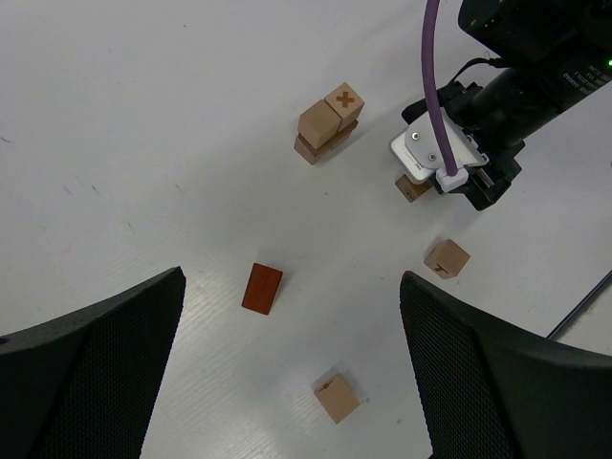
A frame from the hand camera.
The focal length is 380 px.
Input: Which direction word would guide someone correctly about where the cube at pixel 447,258 is relative to the small dark-brown rectangular wooden block at pixel 264,281, right or left?
Output: right
Input: If the small dark-brown rectangular wooden block at pixel 264,281 were spun around to face directly toward the cube at pixel 447,258, which side of the picture would it be facing, right or left?
Output: right
